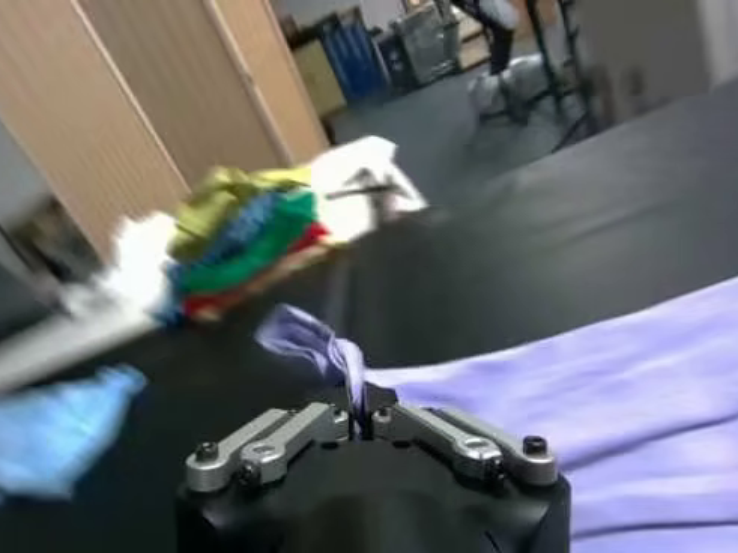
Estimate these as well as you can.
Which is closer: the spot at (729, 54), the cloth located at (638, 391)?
The cloth located at (638, 391)

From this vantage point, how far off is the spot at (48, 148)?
Around 187.0 cm

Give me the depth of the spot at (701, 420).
Around 25.0 cm

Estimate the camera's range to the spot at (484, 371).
Around 34.0 cm

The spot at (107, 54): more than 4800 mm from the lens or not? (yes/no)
No

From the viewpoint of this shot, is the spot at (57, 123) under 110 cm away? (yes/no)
No

